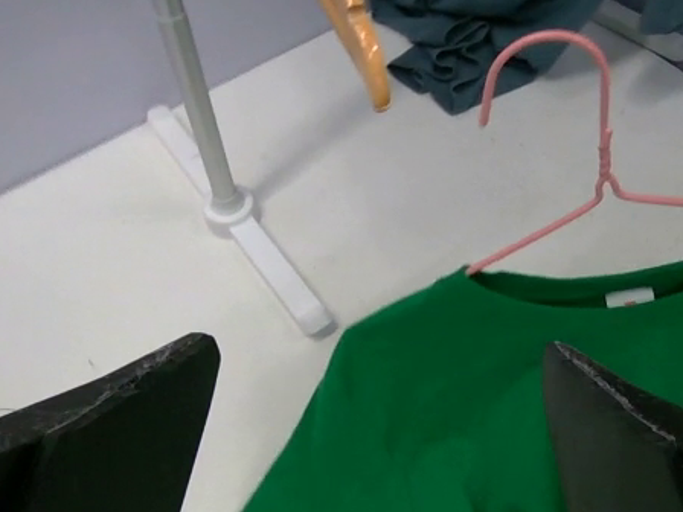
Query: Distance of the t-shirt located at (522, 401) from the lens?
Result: 0.411 m
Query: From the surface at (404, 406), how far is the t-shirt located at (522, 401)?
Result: 0.085 m
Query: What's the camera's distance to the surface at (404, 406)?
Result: 0.431 m
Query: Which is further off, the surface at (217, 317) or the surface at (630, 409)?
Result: the surface at (217, 317)
